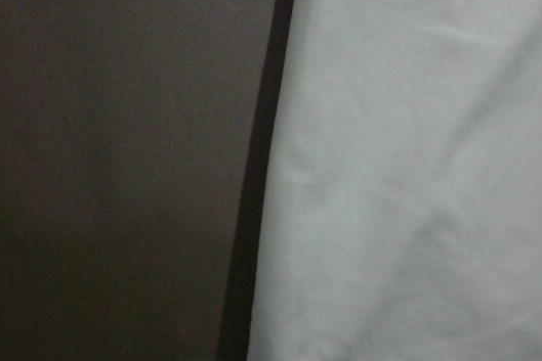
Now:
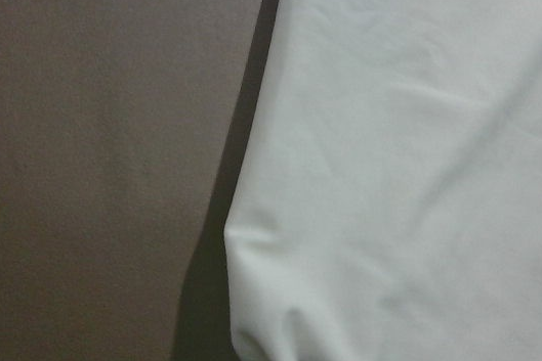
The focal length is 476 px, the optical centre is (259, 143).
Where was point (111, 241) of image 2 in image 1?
[163, 186]
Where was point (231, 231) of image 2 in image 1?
[271, 175]
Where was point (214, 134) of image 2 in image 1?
[250, 82]
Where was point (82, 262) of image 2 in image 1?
[138, 206]
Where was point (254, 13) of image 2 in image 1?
out of view
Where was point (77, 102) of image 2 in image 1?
[120, 56]
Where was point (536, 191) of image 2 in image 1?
out of view
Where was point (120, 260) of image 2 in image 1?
[172, 203]
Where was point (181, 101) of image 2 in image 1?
[217, 51]
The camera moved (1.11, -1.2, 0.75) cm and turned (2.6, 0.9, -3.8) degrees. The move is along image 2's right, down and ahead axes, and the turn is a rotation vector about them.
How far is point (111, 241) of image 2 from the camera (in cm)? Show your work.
Match in image 1: (163, 186)
Lens distortion: small
With the camera's turn undone = (163, 186) rotated by (-2.6, -0.9, 3.8) degrees = (151, 201)
Shift in x = 151 - 111 = 40 px
Pixels from centre = 151 - 259 = -108 px
Depth = (focal length * move right - pixels from centre * move ahead) / shift = (476 * 1.11 - (-108) * 0.75) / 40 = (528.36 - (-81)) / 40 = 609.36 / 40 = 15.2 cm
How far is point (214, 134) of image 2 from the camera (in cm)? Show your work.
Match in image 1: (250, 82)
Lens distortion: small
With the camera's turn undone = (250, 82) rotated by (-2.6, -0.9, 3.8) degrees = (246, 103)
Shift in x = 246 - 214 = 32 px
Pixels from centre = 246 - 259 = -13 px
Depth = (focal length * move right - pixels from centre * move ahead) / shift = (476 * 1.11 - (-13) * 0.75) / 32 = (528.36 - (-9.75)) / 32 = 538.11 / 32 = 16.8 cm
